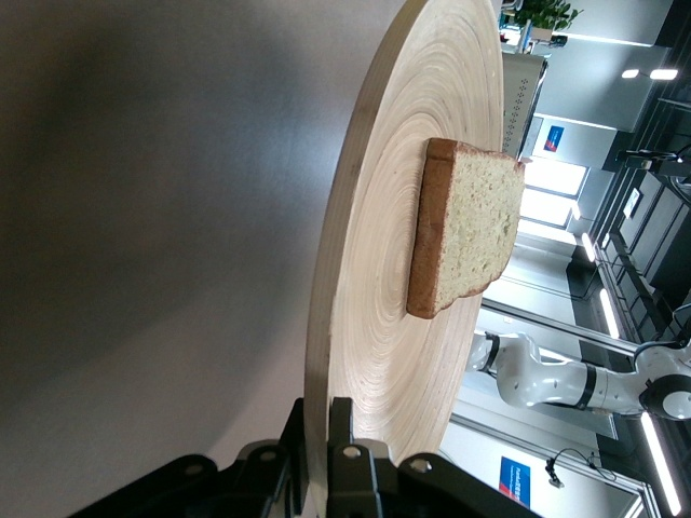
Input: Depth to pixel (263, 297), please.
Output: Around 33.1 centimetres
Input: Depth to the plate at (368, 324), please.
Output: Around 22.9 centimetres
Input: Depth to the bread at (464, 228), please.
Output: Around 27.6 centimetres
Input: Depth to pixel (46, 295), please.
Output: Around 15.6 centimetres
Input: Depth to pixel (154, 191), please.
Output: Around 19.3 centimetres
